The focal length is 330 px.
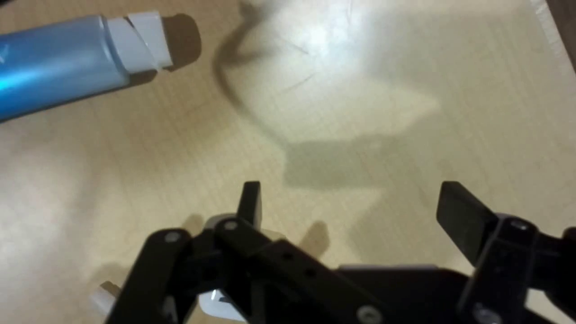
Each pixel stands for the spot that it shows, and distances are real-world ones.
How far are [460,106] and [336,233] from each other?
143 mm

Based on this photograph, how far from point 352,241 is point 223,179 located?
0.350 feet

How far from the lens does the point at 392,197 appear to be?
0.836ft

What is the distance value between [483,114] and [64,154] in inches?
12.03

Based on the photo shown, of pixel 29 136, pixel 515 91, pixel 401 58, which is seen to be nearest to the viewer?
pixel 29 136

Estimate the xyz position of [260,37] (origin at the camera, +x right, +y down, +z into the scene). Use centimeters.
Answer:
(-2.0, -8.6, 22.5)

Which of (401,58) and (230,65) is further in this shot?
(401,58)

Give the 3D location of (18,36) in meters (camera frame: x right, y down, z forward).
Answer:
(-0.140, -0.065, 0.171)

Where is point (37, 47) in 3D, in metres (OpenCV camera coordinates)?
(-0.132, -0.060, 0.172)

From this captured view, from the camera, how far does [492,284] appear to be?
0.265 ft

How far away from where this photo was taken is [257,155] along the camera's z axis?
229 millimetres

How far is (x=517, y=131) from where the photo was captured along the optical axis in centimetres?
28.0

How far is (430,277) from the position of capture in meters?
0.093

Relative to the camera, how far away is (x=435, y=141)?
0.261 metres

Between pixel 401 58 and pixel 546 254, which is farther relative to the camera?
pixel 401 58

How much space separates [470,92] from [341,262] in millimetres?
171

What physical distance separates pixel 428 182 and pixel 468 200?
13.0 cm

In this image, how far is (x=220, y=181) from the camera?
22.3cm

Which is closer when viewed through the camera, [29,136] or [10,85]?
[10,85]

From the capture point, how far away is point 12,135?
19.3 centimetres

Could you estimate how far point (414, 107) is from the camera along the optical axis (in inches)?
10.06

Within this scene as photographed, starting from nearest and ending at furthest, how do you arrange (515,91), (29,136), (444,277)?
(444,277) → (29,136) → (515,91)

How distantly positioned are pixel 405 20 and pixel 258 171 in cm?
16.0
